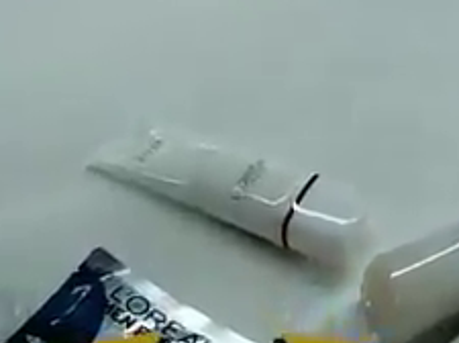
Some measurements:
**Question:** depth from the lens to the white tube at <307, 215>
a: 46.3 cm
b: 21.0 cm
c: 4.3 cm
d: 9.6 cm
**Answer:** b

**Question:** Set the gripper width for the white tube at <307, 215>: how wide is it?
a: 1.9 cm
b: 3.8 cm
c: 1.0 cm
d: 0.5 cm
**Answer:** b

